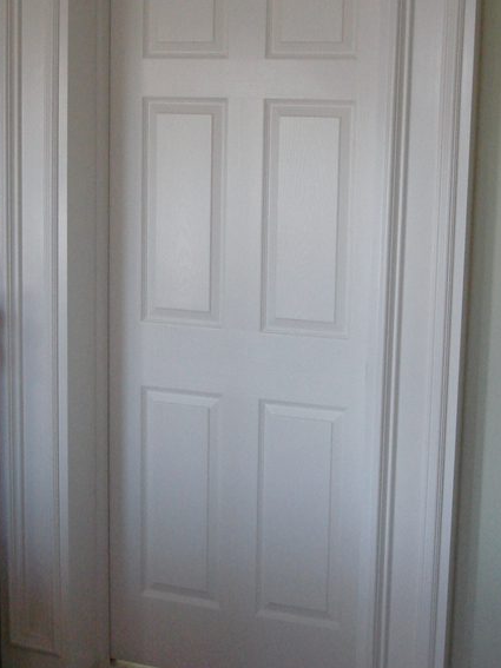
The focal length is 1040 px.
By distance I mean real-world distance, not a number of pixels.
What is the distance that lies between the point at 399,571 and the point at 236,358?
2.26ft

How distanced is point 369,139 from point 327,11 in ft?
1.11

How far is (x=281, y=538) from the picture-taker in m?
2.83

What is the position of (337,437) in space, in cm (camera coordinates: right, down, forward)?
(23, 27, 273)

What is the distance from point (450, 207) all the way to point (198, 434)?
0.96m

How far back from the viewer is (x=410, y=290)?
96.0 inches

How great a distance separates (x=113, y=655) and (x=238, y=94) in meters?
1.64

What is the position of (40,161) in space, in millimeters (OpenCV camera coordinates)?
(-542, -445, 2691)

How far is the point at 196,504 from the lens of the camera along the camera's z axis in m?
2.90

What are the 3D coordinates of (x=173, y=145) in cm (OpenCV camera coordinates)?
(-20, -50, 275)

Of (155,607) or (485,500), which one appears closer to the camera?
(485,500)

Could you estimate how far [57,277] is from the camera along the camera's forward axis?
273 centimetres

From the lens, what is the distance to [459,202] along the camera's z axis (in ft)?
7.78

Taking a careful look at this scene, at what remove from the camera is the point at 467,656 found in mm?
2609

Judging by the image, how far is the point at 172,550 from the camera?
295 cm

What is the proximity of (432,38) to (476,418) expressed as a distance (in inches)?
35.4

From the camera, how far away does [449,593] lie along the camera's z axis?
2564 mm

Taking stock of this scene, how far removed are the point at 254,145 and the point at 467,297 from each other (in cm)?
68

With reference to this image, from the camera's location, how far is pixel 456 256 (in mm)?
2393

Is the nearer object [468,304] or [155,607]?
[468,304]
